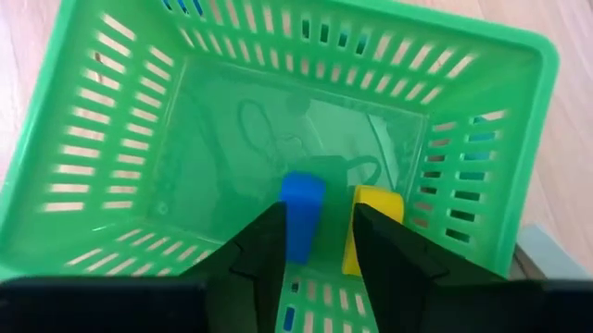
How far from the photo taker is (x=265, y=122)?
14.4cm

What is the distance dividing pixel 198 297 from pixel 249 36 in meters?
0.111

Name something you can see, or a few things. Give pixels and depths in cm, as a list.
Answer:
- blue block (301,215): 11.8 cm
- yellow block (379,200): 11.8 cm

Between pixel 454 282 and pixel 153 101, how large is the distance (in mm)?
136

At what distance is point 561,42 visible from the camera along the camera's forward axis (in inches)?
5.47

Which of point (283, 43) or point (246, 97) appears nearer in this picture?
point (283, 43)

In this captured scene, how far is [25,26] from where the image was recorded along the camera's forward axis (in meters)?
0.154

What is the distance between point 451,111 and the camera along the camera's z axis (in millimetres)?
123

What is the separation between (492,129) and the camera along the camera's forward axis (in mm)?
97

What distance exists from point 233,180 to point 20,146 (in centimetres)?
7.7

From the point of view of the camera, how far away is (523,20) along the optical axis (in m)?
0.140

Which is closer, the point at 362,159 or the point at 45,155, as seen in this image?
the point at 45,155

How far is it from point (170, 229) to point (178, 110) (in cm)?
5.8

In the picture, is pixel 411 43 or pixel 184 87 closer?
pixel 411 43

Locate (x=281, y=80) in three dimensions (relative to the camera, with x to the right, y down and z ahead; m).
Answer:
(-0.007, -0.042, 0.145)

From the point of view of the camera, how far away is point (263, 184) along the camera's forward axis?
14.3 centimetres

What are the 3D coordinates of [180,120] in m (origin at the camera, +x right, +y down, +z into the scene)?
(-0.057, -0.023, 0.147)

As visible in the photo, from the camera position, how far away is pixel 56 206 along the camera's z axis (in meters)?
0.107
